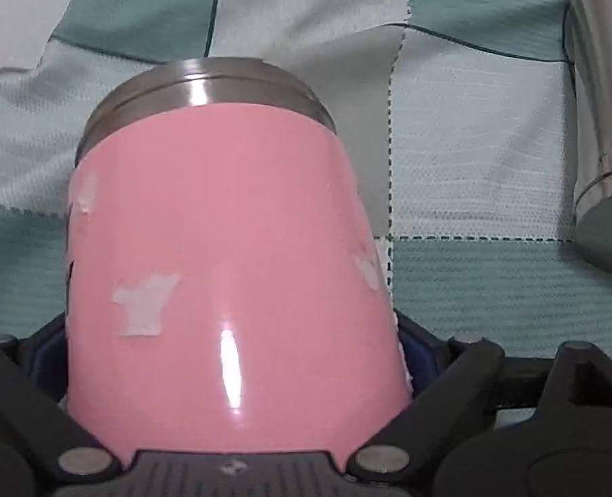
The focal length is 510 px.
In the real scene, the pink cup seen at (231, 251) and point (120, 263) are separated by 0.022 metres, point to point.
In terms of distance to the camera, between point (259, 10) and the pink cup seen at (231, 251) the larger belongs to point (259, 10).
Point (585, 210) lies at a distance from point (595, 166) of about 0.017 metres.
